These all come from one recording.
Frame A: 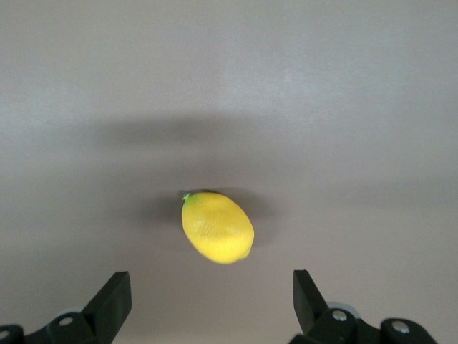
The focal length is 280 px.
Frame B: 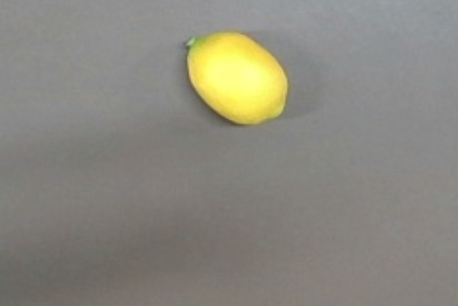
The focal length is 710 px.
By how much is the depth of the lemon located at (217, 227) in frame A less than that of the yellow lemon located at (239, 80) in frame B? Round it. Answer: 28 centimeters
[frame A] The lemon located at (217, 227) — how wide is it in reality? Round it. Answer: ~7 centimeters
